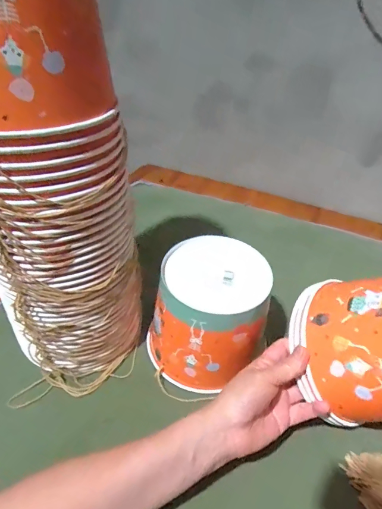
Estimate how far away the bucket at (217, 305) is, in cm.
47.0
